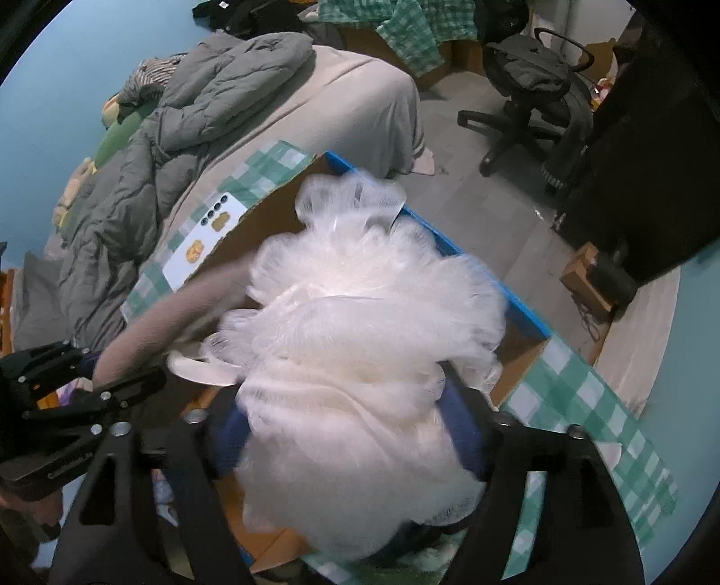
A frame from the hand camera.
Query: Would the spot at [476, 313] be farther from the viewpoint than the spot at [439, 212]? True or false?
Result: false
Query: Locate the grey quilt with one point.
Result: [149, 149]
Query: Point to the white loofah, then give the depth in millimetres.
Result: [360, 342], 99 millimeters
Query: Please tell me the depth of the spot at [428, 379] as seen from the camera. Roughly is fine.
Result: Maybe 99 millimeters.
